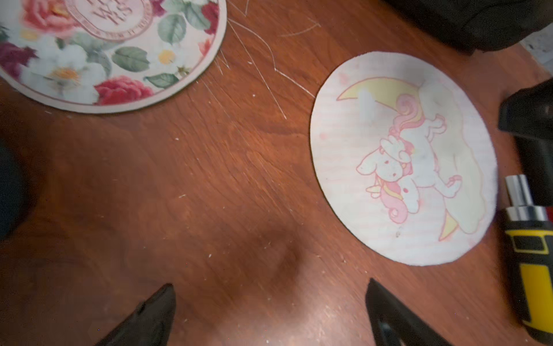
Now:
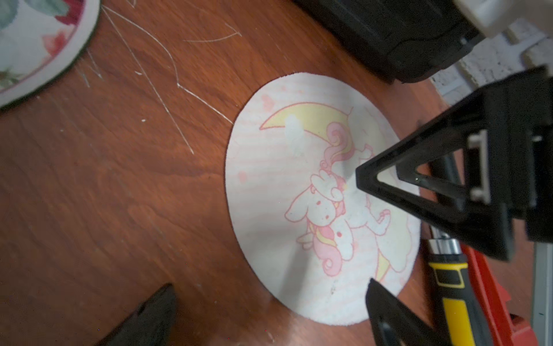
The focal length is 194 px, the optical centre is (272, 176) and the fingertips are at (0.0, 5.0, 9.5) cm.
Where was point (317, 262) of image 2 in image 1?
[383, 210]
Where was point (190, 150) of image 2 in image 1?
[284, 116]
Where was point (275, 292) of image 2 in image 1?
[348, 226]
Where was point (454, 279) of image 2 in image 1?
[536, 245]
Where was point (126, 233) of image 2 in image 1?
[246, 168]
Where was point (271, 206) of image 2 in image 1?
[345, 160]
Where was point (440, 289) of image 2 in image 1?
[518, 255]
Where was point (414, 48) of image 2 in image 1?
[497, 14]
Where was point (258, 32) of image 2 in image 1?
[334, 21]
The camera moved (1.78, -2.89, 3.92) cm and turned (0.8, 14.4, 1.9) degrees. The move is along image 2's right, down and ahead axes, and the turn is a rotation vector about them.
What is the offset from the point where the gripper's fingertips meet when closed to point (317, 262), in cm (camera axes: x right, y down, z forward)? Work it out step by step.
Same point in image 1: (383, 210)
Lens distortion: small
Corrected for the turn = (383, 210) rotated by (-0.8, -14.4, -1.9) degrees = (326, 207)
Disparity in y = 207 - 262 = -55 px
Pixels from centre = 207 - 176 = 31 px
Depth = (focal length * move down - pixels from centre * move ahead) / disparity = (194 * (-2.89) - 31 * 3.92) / (-55) = (-560.66 - 121.52) / (-55) = -682.18 / (-55) = 12.4 cm
Right of the camera ~ 2.9 cm
Down from the camera ~ 5.1 cm
From the fingertips = (right, down, depth) - fingertips = (2.9, 5.1, 12.4) - (0.0, 5.0, 9.5) = (2.9, 0.1, 2.9) cm
Between the fingers? no
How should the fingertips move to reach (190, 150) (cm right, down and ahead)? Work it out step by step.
Same point in image 1: (284, 116)
Lens distortion: small
Corrected for the turn = (284, 116) rotated by (-0.8, -14.4, -1.9) degrees = (233, 118)
Disparity in x = 233 - 190 = 43 px
Pixels from centre = 233 - 272 = -39 px
Depth = (focal length * move right - pixels from centre * move ahead) / disparity = (194 * 1.78 - (-39) * 3.92) / 43 = (345.32 - (-152.88)) / 43 = 498.2 / 43 = 11.6 cm
Right of the camera = (x - centre x) * depth / focal length = (190 - 272) * 11.6 / 194 = -4.9 cm
Down from the camera = (y - centre y) * depth / focal length = (150 - 176) * 11.6 / 194 = -1.6 cm
From the fingertips = (right, down, depth) - fingertips = (-4.9, -1.6, 11.6) - (0.0, 5.0, 9.5) = (-4.9, -6.6, 2.1) cm
Between the fingers? no
